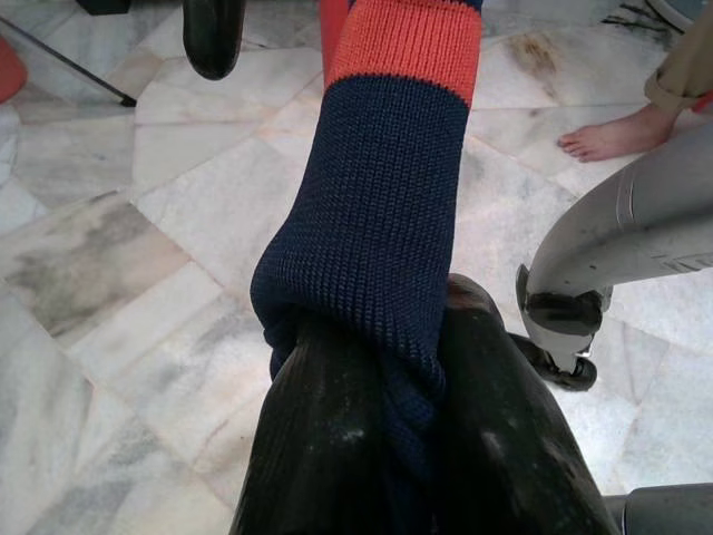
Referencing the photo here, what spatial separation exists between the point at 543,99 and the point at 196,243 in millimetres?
842

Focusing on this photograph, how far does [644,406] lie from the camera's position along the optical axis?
0.76 metres

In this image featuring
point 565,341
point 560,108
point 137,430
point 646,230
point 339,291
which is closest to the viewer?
point 339,291

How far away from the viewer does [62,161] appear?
1057mm

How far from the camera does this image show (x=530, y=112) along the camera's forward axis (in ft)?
3.35

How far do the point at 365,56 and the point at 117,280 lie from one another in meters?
0.98

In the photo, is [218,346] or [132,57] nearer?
[218,346]

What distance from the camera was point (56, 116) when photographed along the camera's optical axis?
1.11 m

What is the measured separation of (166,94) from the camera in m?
1.12

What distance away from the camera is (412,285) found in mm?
64

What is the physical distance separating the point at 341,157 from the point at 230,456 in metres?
0.81

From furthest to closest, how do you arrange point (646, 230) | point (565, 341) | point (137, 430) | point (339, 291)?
point (137, 430) > point (565, 341) > point (646, 230) > point (339, 291)

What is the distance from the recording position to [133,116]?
1.09 meters

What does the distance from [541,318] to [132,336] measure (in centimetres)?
75.9

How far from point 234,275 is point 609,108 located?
2.970ft

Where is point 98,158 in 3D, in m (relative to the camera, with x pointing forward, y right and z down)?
(1.051, -0.613, -0.259)

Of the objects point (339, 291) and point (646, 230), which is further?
point (646, 230)

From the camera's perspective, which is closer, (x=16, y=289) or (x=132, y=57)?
(x=16, y=289)

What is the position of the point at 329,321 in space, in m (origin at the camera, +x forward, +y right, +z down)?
(0.065, -0.004, 0.008)

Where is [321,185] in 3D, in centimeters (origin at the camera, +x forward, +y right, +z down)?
(7.5, -0.6, -1.4)

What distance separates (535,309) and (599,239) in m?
0.14

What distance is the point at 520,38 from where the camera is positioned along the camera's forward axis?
111.3cm

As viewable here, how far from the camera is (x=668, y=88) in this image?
2.743ft
